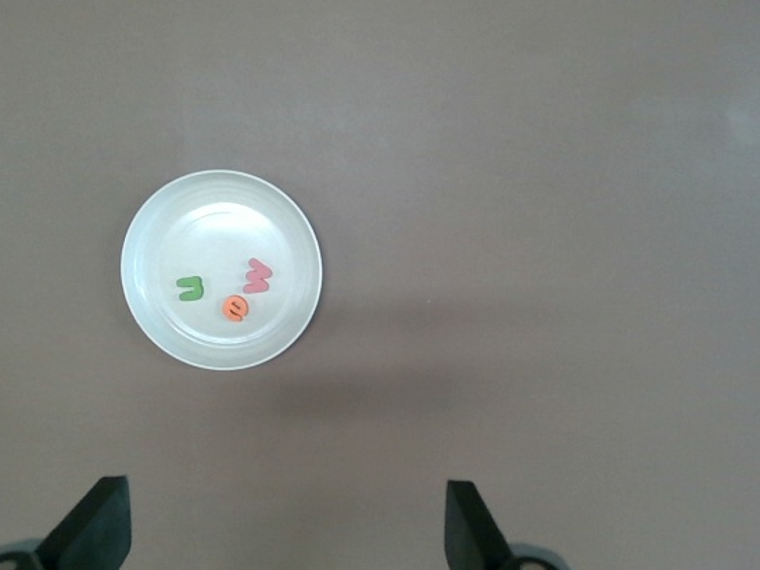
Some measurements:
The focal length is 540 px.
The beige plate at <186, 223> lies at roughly 543 millimeters from the camera.
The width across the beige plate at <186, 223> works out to 199 millimeters.
